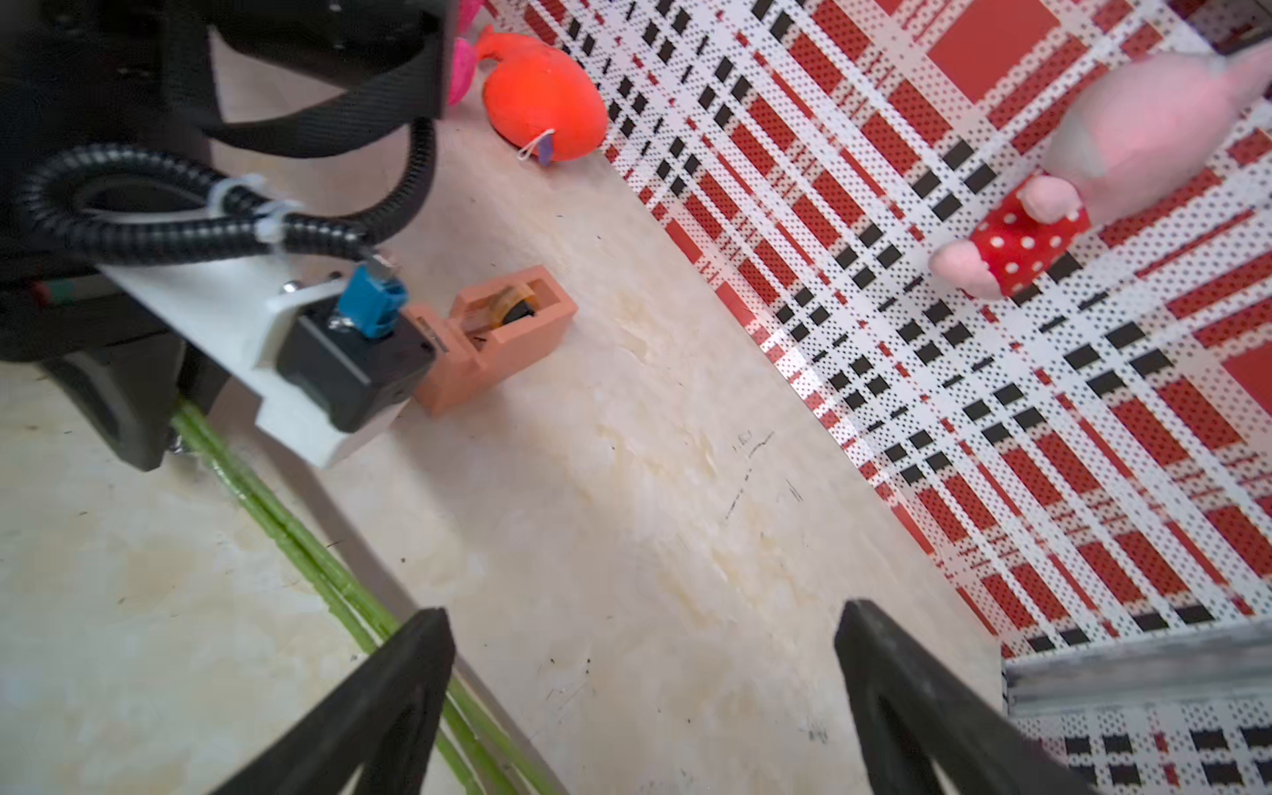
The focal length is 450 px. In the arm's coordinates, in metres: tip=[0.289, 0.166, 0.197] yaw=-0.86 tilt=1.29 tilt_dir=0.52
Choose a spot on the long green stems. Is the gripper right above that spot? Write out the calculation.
Long green stems: at (303, 550)
Where the gripper would land: (425, 752)
Gap right in the image ~ -0.080 m
Gap up in the image ~ 0.056 m
Image right, in the arm's axes = (cos(yaw), sin(yaw)) = (cos(-0.86), sin(-0.86)) = (0.652, -0.758)
Image up, in the arm's axes = (-sin(yaw), cos(yaw)) = (0.758, 0.652)
Move = gap right * image right + gap up * image up = -0.080 * (0.652, -0.758) + 0.056 * (0.758, 0.652) = (-0.010, 0.097) m
Target = tip + move = (0.289, 0.166) + (-0.010, 0.097) = (0.279, 0.263) m
Length of the move = sqrt((-0.010)**2 + 0.097**2) = 0.098 m
Lined up (within 0.02 m)? 0.098 >= 0.02, so no
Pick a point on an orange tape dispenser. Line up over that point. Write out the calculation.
Orange tape dispenser: at (503, 337)
Where the gripper would land: (425, 752)
Gap right in the image ~ -0.032 m, ignoring height (the point only appears right of the landing spot because of the viewpoint)
Gap up in the image ~ 0.195 m
Image right, in the arm's axes = (cos(yaw), sin(yaw)) = (cos(-0.86), sin(-0.86)) = (0.652, -0.758)
Image up, in the arm's axes = (-sin(yaw), cos(yaw)) = (0.758, 0.652)
Move = gap right * image right + gap up * image up = -0.032 * (0.652, -0.758) + 0.195 * (0.758, 0.652) = (0.127, 0.151) m
Target = tip + move = (0.289, 0.166) + (0.127, 0.151) = (0.416, 0.317) m
Length of the move = sqrt(0.127**2 + 0.151**2) = 0.197 m
Already lined up (within 0.02 m)? 0.197 >= 0.02, so no
